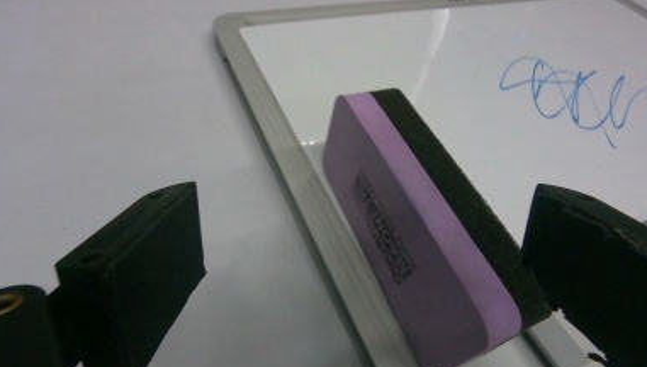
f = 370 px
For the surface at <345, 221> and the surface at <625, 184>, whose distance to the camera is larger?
the surface at <625, 184>
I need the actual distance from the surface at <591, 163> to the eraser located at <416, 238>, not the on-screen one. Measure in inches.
approximately 6.7 inches
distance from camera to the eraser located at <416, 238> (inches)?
approximately 5.2 inches
